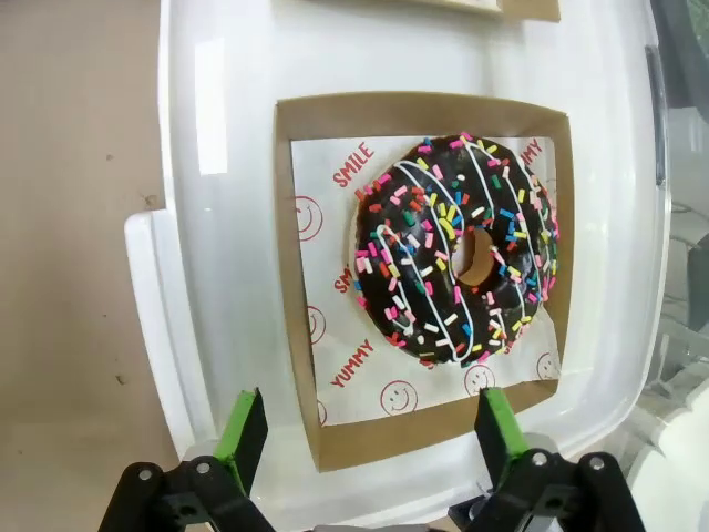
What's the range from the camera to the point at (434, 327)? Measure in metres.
Roughly 0.142 metres.
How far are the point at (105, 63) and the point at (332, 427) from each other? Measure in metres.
Roughly 0.187 metres.
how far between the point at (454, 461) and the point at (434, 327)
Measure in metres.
Roughly 0.109 metres.
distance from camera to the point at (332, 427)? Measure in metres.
Roughly 0.173 metres.
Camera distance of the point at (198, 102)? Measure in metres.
Roughly 0.134 metres.
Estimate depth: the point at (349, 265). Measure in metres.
Roughly 0.154 metres.
